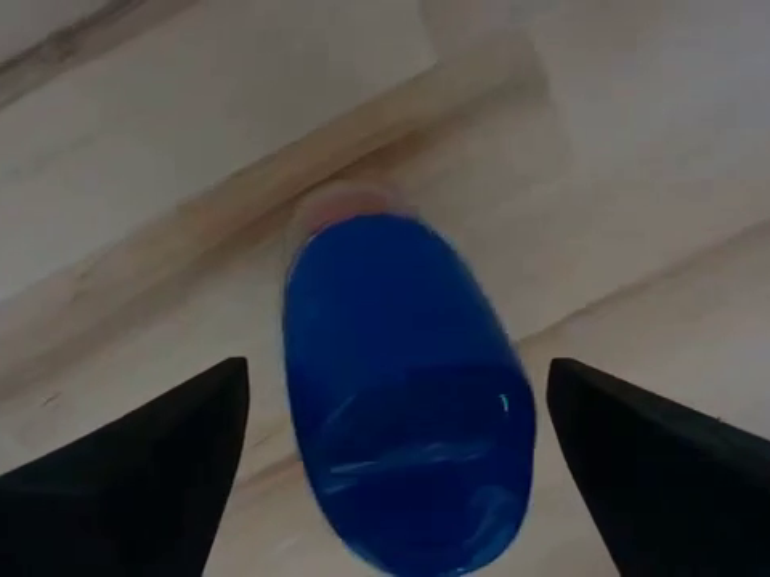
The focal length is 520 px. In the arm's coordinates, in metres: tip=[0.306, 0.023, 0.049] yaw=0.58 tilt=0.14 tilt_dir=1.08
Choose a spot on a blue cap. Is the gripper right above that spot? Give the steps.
Blue cap: pixel (401, 399)
Spot straight below the gripper: (406, 384)
Error right in the picture ~ -0.007 m
Error up in the picture ~ 0.013 m, after correcting for the viewing angle (in raw pixels, the point is below the landing spot)
Picture right, in the arm's axes = (cos(yaw), sin(yaw)) = (cos(0.58), sin(0.58)) = (0.836, 0.548)
Picture up, in the arm's axes = (-sin(yaw), cos(yaw)) = (-0.548, 0.836)
Move = error right * picture right + error up * picture up = -0.007 * (0.836, 0.548) + 0.013 * (-0.548, 0.836) = (-0.013, 0.007) m
Target = tip + move = (0.306, 0.023) + (-0.013, 0.007) = (0.293, 0.030) m
Distance to move = sqrt((-0.013)**2 + 0.007**2) = 0.015 m
Lined up (within 0.02 m)? 0.015 < 0.02, so yes
